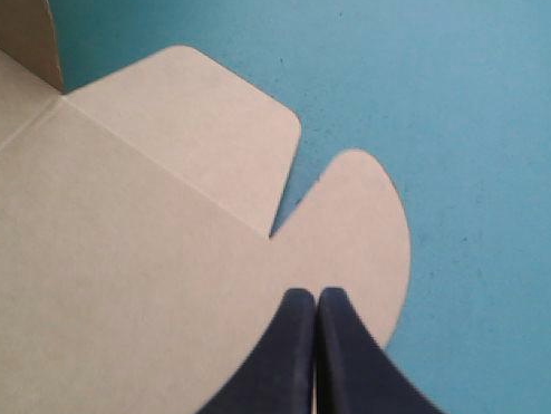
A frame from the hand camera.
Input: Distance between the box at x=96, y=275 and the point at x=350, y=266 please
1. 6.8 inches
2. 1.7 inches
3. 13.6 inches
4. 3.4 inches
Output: 1. 6.8 inches
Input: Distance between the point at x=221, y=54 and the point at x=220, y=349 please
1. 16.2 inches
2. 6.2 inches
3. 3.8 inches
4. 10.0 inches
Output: 4. 10.0 inches
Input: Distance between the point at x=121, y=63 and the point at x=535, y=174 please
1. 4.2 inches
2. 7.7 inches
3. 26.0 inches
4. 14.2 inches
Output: 4. 14.2 inches
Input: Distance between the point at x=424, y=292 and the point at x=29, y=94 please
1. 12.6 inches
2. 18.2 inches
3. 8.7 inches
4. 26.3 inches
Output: 1. 12.6 inches
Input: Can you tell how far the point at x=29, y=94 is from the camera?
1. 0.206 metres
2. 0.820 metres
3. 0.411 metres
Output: 3. 0.411 metres
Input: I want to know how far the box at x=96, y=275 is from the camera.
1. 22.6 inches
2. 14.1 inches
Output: 2. 14.1 inches
